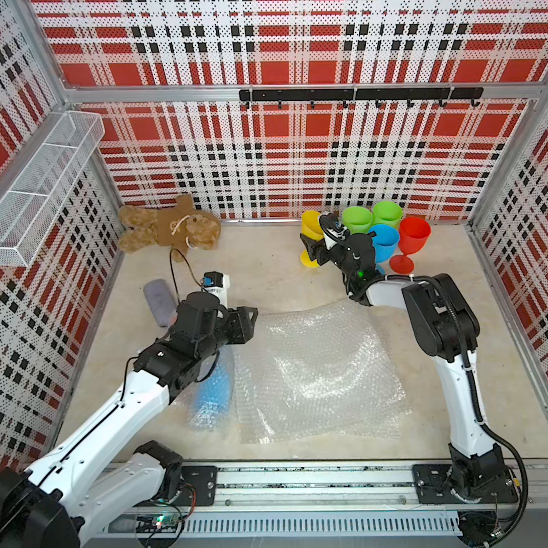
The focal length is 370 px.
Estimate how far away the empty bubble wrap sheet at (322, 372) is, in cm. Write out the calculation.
Opposite edges: (317, 302), (327, 442)
Physical size ~ 34.5 cm
Apparent size = sqrt((327 - 317)**2 + (442 - 302)**2) = 140 px
Distance from the camera = focal length * physical size / apparent size = 370 * 34.5 / 140 = 91.2 cm
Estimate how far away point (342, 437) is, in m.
0.81
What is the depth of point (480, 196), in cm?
119.6
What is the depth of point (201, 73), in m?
0.89
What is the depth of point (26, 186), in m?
0.76
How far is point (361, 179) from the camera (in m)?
1.17
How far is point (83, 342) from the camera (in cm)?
101.4
